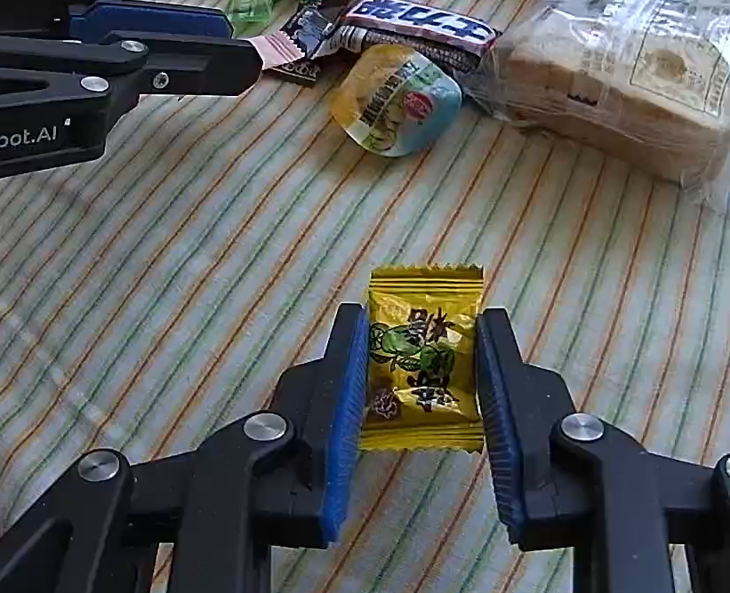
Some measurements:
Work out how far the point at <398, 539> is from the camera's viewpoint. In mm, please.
Maybe 126 mm.
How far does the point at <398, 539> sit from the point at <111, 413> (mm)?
That's roughly 86 mm.
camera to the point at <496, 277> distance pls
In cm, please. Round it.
That's 15 cm.
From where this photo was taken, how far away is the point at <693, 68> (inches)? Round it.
The point at <693, 68> sits about 5 in away.
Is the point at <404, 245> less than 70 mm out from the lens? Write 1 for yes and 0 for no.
0
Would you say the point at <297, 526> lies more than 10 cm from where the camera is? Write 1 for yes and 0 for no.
0
